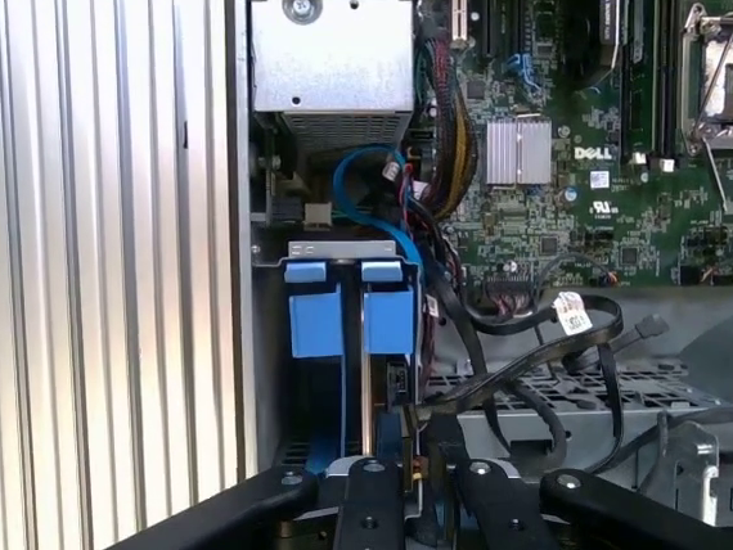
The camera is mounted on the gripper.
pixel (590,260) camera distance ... 13.7in.
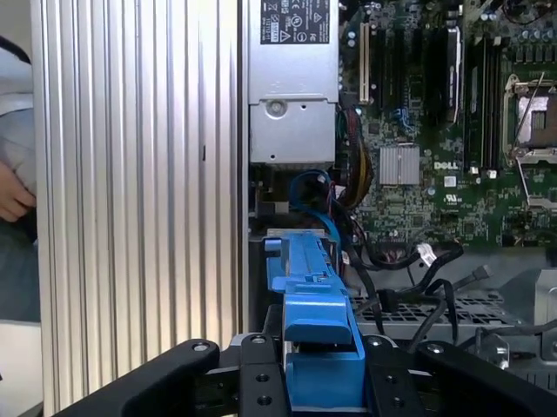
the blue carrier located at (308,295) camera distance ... 4.5in.
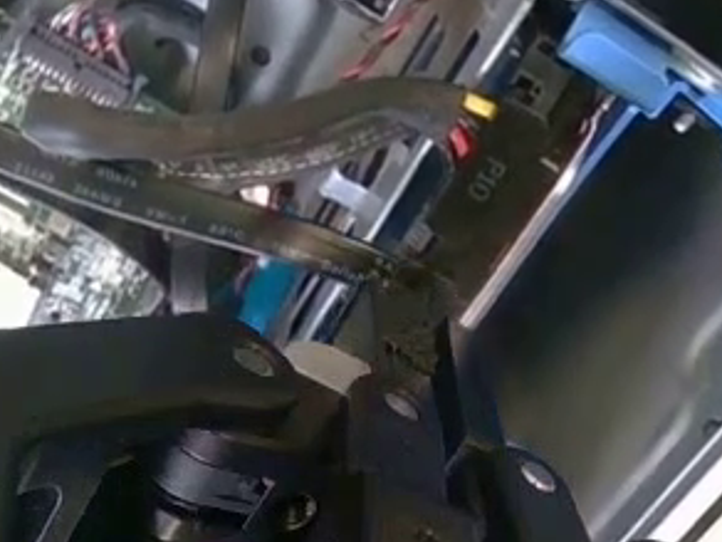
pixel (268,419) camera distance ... 4.3in.
